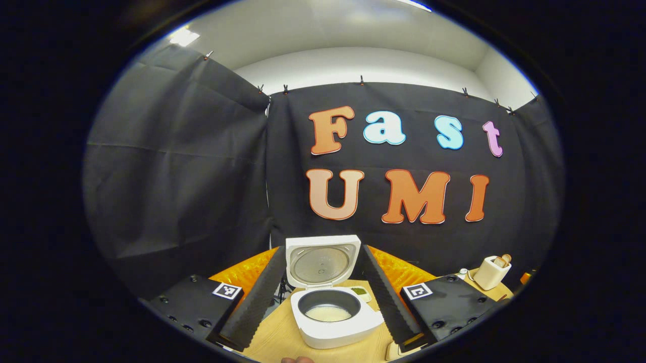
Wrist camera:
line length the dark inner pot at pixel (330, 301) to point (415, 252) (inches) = 21.3
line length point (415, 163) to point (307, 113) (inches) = 30.3
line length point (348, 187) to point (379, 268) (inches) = 30.2
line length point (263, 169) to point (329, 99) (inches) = 27.3
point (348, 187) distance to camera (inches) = 33.9
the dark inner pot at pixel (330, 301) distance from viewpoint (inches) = 17.7
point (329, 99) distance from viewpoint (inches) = 37.7
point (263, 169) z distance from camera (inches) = 39.2
